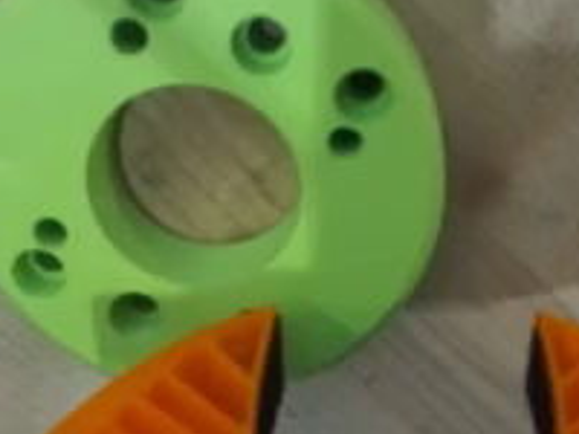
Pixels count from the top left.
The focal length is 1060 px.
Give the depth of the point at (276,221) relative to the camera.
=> About 8.4 inches.
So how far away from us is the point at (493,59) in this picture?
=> About 7.8 inches.
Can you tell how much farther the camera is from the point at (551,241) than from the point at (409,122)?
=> About 1.1 inches.
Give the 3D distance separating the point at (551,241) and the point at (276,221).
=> About 2.2 inches.
